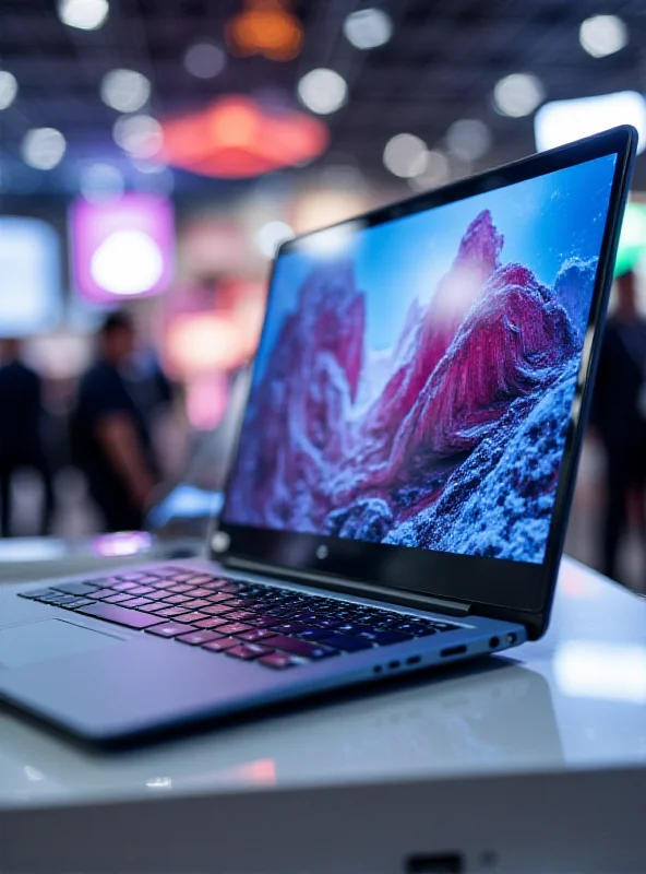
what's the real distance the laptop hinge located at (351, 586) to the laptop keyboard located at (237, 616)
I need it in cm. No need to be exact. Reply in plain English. Going straight from the laptop hinge located at (351, 586) to the laptop keyboard located at (237, 616) covers 9 centimetres.
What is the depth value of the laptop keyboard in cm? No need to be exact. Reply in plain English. Measured from the camera, the laptop keyboard is 66 centimetres away.
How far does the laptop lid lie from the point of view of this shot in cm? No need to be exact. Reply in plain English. The laptop lid is at a depth of 73 centimetres.
